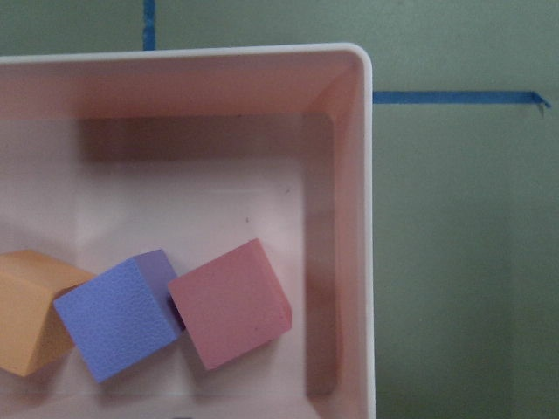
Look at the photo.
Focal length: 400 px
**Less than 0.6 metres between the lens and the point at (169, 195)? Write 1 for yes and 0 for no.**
1

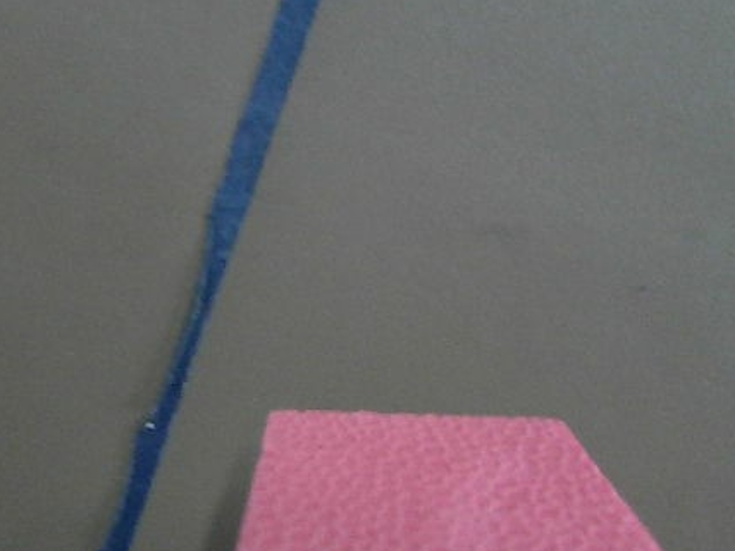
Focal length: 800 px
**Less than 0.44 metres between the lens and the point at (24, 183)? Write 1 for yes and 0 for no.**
1

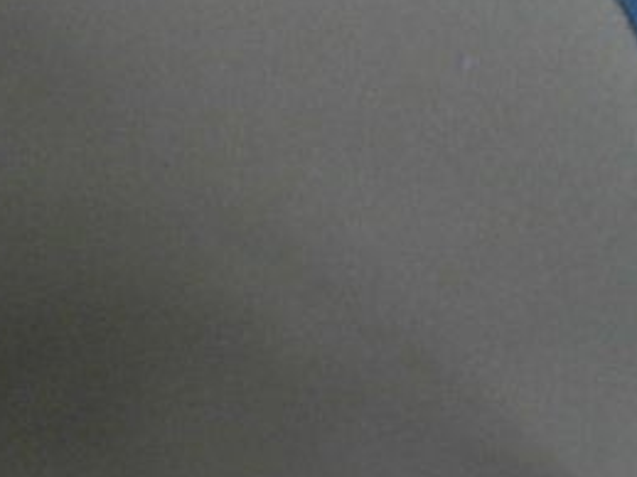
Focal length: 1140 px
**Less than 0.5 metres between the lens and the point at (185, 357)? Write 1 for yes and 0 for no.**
1

